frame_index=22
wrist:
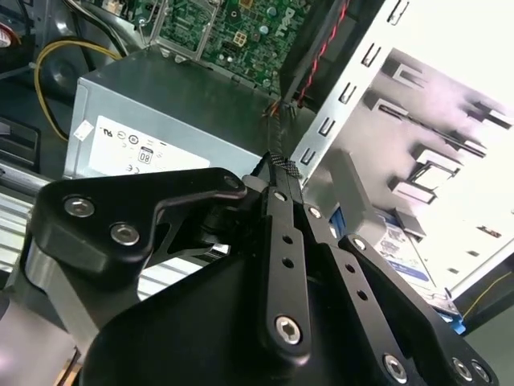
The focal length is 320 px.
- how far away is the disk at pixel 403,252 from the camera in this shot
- 347 millimeters
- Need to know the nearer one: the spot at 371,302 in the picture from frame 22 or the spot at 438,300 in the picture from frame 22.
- the spot at 371,302 in the picture from frame 22
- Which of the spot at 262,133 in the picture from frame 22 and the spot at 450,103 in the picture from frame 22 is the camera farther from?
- the spot at 450,103 in the picture from frame 22
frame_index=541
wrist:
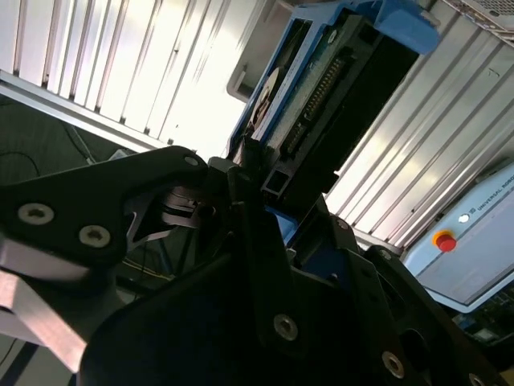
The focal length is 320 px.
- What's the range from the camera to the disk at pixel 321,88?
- 105 millimeters
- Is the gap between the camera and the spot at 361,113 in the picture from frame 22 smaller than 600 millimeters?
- yes
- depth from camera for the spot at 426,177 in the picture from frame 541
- 543 millimeters
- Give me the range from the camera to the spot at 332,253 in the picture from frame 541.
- 110 millimeters
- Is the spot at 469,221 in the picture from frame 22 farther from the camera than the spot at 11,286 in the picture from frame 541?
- yes
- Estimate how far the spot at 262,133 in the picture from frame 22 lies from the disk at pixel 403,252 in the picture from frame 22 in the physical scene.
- 215 millimeters
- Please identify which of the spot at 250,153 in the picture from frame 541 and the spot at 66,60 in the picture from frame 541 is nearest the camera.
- the spot at 250,153 in the picture from frame 541
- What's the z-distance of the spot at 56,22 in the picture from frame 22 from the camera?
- 312 millimeters
